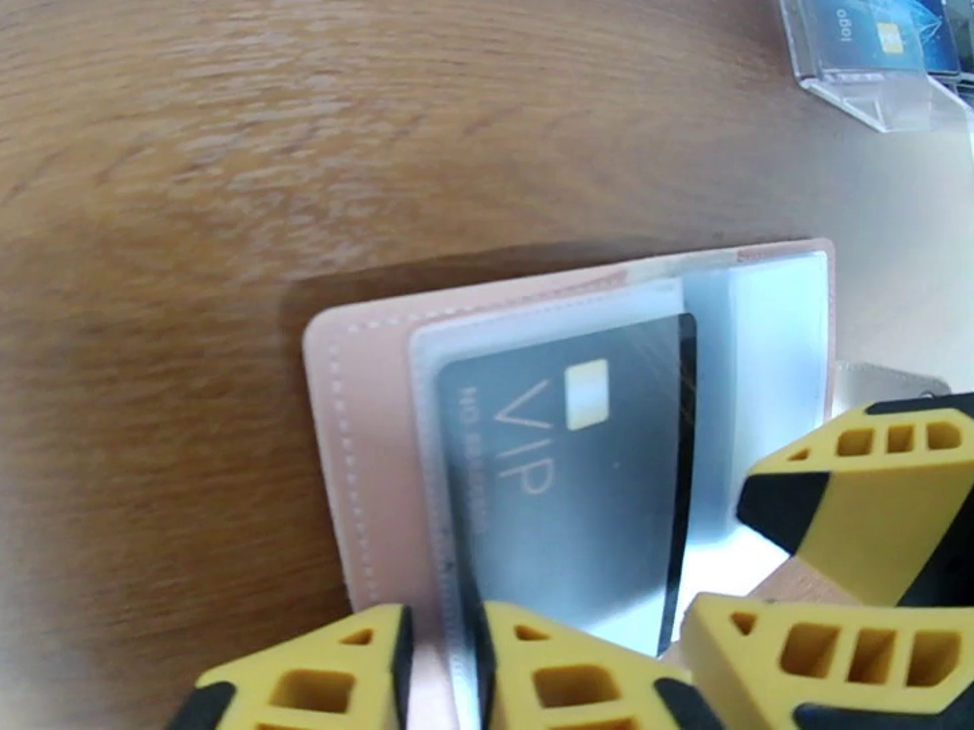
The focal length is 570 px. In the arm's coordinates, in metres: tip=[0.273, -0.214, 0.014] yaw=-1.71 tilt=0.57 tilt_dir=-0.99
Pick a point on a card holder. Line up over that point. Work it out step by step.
Card holder: pixel (355, 452)
Where the gripper would land: (448, 595)
Gap right in the image ≈ -0.017 m
Gap up in the image ≈ 0.033 m
Image right, in the arm's axes = (cos(yaw), sin(yaw)) = (cos(-1.71), sin(-1.71)) = (-0.139, -0.990)
Image up, in the arm's axes = (-sin(yaw), cos(yaw)) = (0.990, -0.139)
Move = gap right × image right + gap up × image up = -0.017 × (-0.139, -0.990) + 0.033 × (0.990, -0.139) = (0.035, 0.012) m
Goal = tip + move = (0.273, -0.214) + (0.035, 0.012) = (0.308, -0.202) m
Distance to move = √(0.035² + 0.012²) = 0.037 m
Lined up before the move (within 0.02 m)? 0.037 ≥ 0.02, so no
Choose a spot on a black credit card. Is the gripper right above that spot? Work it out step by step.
Black credit card: pixel (572, 493)
Where the gripper would land: (448, 595)
Gap right in the image ≈ 0.023 m
Gap up in the image ≈ 0.019 m
Image right, in the arm's axes = (cos(yaw), sin(yaw)) = (cos(-1.71), sin(-1.71)) = (-0.139, -0.990)
Image up, in the arm's axes = (-sin(yaw), cos(yaw)) = (0.990, -0.139)
Move = gap right × image right + gap up × image up = 0.023 × (-0.139, -0.990) + 0.019 × (0.990, -0.139) = (0.016, -0.025) m
Goal = tip + move = (0.273, -0.214) + (0.016, -0.025) = (0.289, -0.239) m
Distance to move = √(0.016² + (-0.025)²) = 0.030 m
Lined up (within 0.02 m)? 0.030 ≥ 0.02, so no
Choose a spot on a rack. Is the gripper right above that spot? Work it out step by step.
Rack: pixel (880, 35)
Where the gripper would land: (448, 595)
Gap right in the image ≈ 0.138 m
Gap up in the image ≈ 0.141 m
Image right, in the arm's axes = (cos(yaw), sin(yaw)) = (cos(-1.71), sin(-1.71)) = (-0.139, -0.990)
Image up, in the arm's axes = (-sin(yaw), cos(yaw)) = (0.990, -0.139)
Move = gap right × image right + gap up × image up = 0.138 × (-0.139, -0.990) + 0.141 × (0.990, -0.139) = (0.120, -0.156) m
Goal = tip + move = (0.273, -0.214) + (0.120, -0.156) = (0.393, -0.370) m
Distance to move = √(0.120² + (-0.156)²) = 0.197 m
Lined up (within 0.02 m)? 0.197 ≥ 0.02, so no
